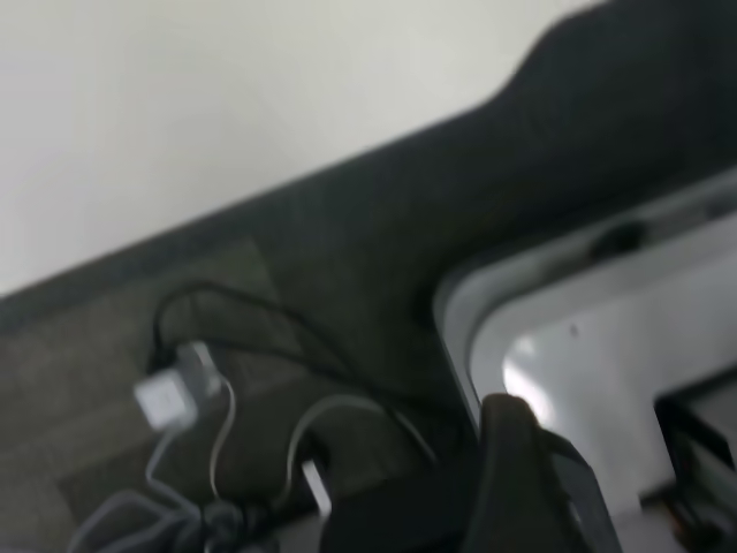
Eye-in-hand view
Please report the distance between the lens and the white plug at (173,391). approximately 1.21 metres
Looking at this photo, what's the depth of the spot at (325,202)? approximately 1.30 metres
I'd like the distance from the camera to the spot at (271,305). approximately 1.34 metres
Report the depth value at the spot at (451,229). approximately 1.32 metres
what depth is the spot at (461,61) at approximately 0.40 metres
